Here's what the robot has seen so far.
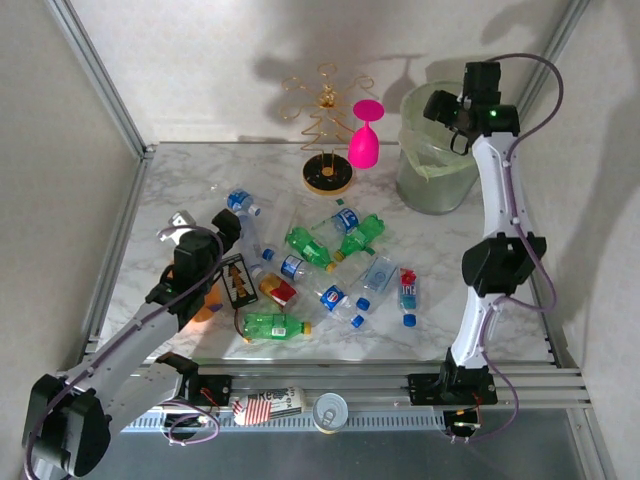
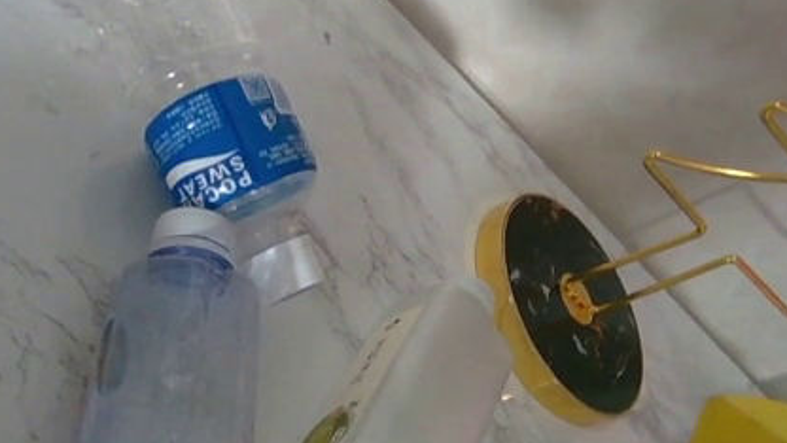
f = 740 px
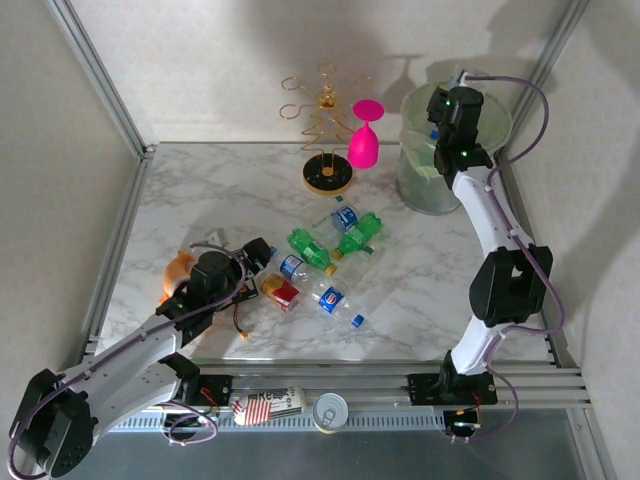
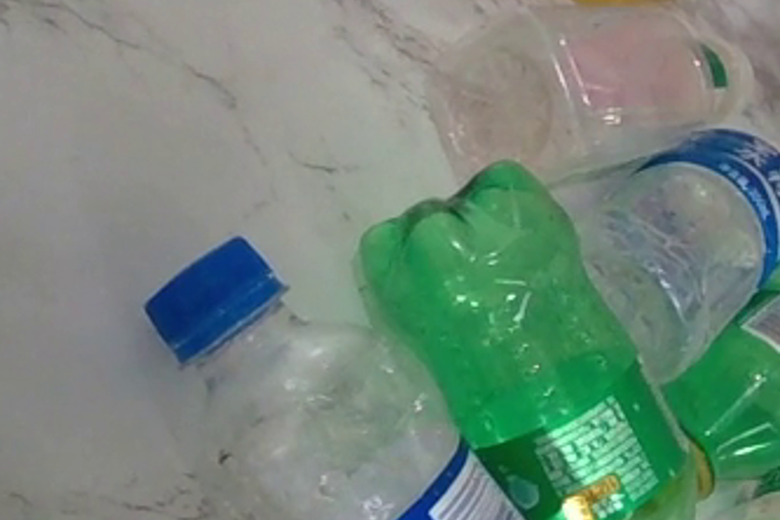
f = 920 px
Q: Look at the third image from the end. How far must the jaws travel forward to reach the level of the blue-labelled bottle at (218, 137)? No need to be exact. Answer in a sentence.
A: That'd be 19 cm.
